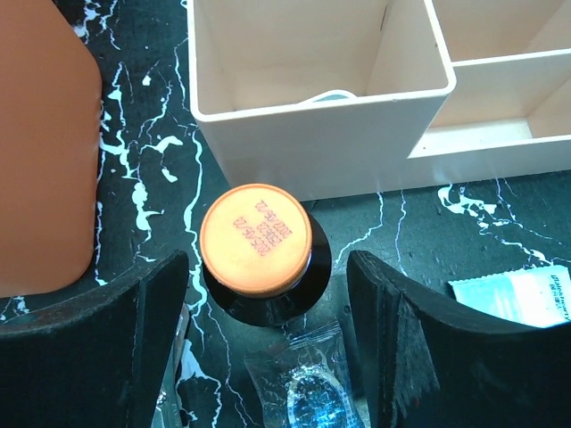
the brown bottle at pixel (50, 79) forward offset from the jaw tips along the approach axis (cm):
7
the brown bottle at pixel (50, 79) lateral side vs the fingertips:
left
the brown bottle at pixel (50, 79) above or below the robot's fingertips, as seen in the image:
above
